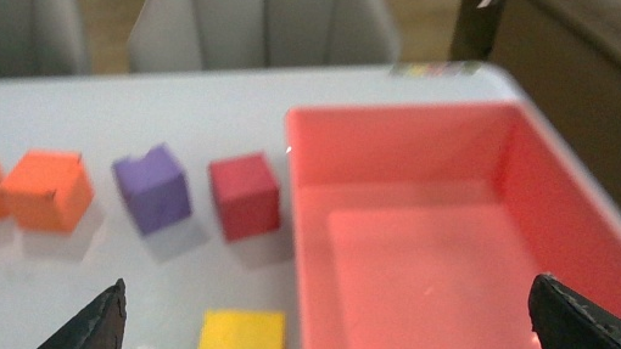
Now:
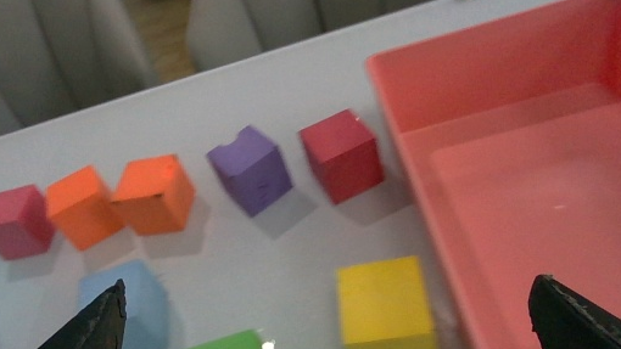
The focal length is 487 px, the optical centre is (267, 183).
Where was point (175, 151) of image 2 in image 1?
[83, 150]
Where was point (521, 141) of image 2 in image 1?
[411, 221]
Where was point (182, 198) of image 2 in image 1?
[76, 201]
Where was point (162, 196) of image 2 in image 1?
[54, 196]
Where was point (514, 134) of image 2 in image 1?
[406, 212]
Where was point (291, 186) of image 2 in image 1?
[190, 214]
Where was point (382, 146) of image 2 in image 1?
[284, 196]
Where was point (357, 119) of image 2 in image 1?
[266, 164]
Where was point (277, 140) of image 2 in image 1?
[185, 166]
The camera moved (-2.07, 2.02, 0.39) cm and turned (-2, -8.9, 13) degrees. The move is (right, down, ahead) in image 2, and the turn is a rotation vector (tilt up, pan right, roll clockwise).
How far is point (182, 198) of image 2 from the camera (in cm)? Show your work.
Same point in image 1: (76, 201)
Lens distortion: small
Without the rotation = (76, 201) rotated by (2, 8.9, -13) degrees = (165, 216)
Shift in y = 216 - 198 = 18 px
Pixels from centre = 216 - 183 = 33 px
Depth = (focal length · move down - pixels from centre · move ahead) / shift = (487 · 2.02 - 33 · 0.39) / 18 = (983.74 - 12.87) / 18 = 970.87 / 18 = 53.9 cm
